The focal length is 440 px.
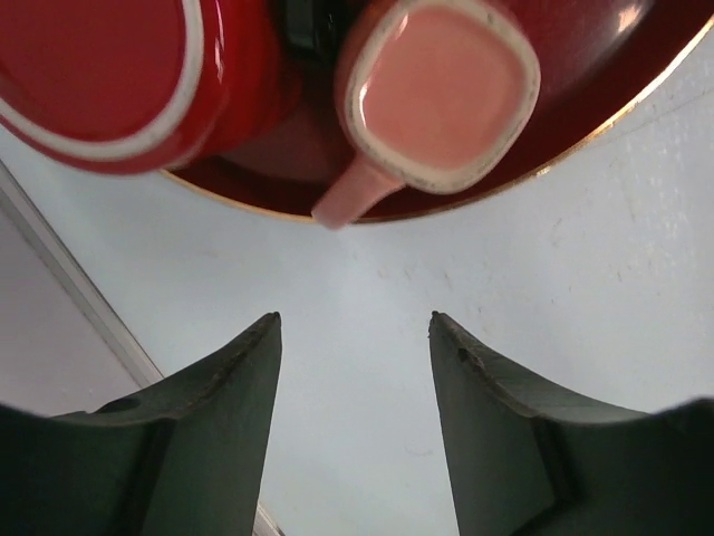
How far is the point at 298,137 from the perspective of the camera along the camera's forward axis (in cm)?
19.5

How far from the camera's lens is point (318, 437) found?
275 mm

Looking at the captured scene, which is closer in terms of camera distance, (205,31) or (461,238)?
(205,31)

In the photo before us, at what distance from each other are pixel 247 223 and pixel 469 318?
0.412 ft

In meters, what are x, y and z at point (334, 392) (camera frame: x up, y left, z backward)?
(-0.076, 0.016, -0.259)

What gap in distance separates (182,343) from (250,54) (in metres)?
0.186

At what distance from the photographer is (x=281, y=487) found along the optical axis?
0.299 meters

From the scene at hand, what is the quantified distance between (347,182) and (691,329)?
0.664 feet

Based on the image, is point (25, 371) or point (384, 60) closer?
point (384, 60)

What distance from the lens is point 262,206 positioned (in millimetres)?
193

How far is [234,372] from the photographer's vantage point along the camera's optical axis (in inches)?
3.74

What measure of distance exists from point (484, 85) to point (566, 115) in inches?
3.54

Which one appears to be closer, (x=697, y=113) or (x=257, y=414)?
(x=257, y=414)

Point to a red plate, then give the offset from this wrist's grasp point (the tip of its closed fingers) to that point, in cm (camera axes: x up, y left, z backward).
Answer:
[580, 101], offset (8.3, -9.0, -2.4)

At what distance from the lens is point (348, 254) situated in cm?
22.2

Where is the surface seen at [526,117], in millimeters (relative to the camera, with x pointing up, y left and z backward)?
(36, -41, -107)

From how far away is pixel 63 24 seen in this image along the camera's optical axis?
0.345 feet

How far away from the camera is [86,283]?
24.9 cm
